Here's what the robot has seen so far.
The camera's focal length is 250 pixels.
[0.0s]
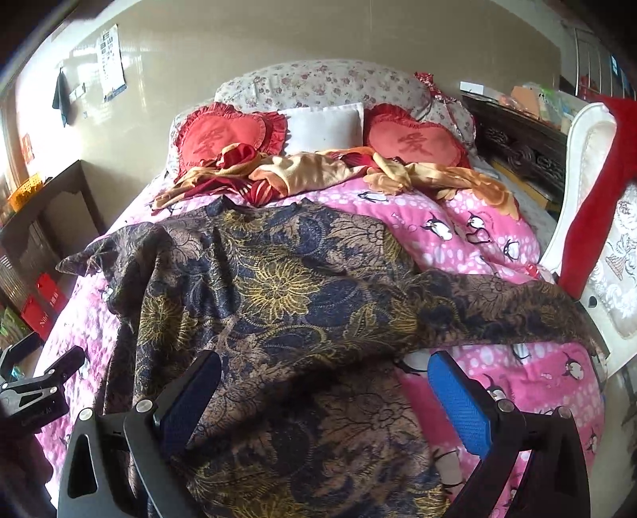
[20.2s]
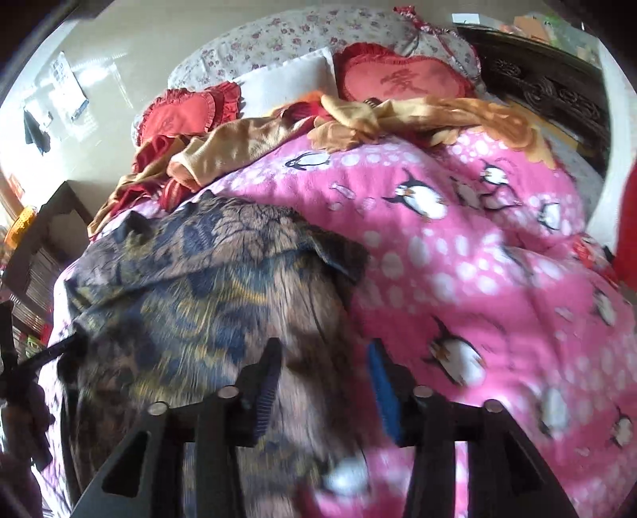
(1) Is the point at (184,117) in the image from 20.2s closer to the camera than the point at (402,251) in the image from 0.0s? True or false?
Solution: false
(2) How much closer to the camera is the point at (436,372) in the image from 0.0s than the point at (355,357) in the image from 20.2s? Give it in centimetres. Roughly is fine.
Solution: 4 cm
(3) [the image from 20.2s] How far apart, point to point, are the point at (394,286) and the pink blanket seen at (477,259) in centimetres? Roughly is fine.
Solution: around 7 cm
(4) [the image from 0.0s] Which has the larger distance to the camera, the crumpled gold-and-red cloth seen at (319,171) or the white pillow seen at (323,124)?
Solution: the white pillow
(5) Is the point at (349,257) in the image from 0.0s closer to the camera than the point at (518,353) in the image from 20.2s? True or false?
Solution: false
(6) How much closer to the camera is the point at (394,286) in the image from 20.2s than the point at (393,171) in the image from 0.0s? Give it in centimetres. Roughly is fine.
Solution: 26 cm
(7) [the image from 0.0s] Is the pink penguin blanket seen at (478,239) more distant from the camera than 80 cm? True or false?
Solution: false
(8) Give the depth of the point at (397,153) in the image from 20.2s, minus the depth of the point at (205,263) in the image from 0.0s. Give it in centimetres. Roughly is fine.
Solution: -11 cm
